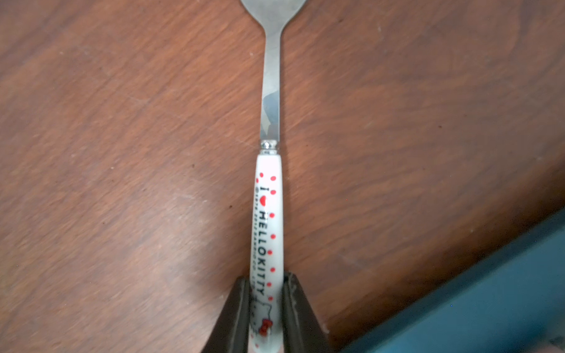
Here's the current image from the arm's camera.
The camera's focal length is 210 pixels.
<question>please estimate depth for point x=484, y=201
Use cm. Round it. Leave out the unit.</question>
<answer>10</answer>
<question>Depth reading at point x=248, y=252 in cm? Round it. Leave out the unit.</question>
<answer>9</answer>
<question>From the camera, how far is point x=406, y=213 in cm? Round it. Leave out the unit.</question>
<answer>10</answer>
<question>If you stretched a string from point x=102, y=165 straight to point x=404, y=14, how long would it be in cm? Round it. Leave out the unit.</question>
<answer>14</answer>
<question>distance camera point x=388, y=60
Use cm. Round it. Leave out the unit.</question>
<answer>9</answer>
